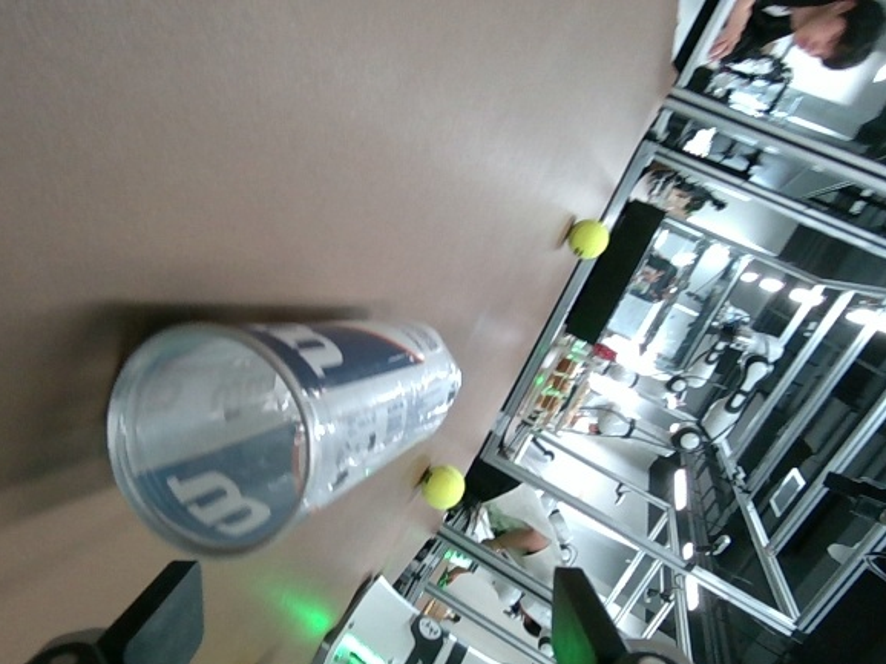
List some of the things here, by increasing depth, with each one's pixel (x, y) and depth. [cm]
1. yellow tennis ball: [443, 488], 89.9 cm
2. yellow tennis ball: [589, 238], 101.1 cm

